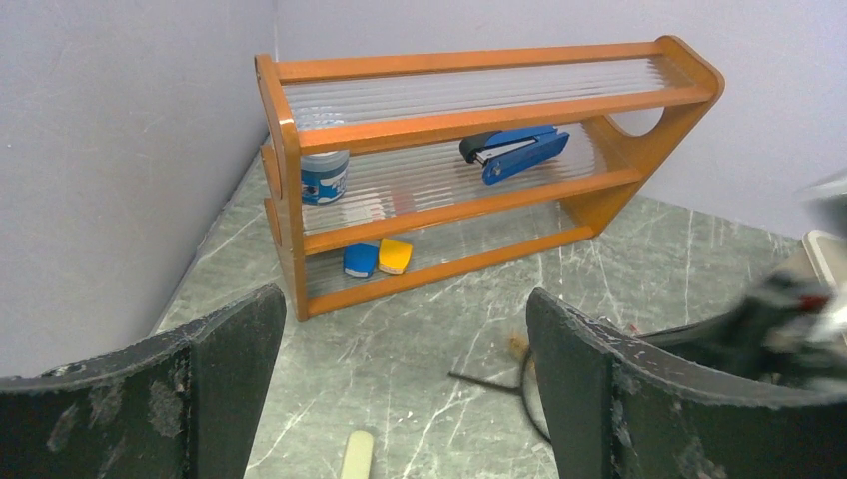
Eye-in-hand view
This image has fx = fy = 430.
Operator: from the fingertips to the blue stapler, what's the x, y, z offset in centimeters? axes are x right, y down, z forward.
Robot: (12.0, -12.9, 38.3)
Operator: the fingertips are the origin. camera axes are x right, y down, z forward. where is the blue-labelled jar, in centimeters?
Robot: (-9.2, -8.2, 28.2)
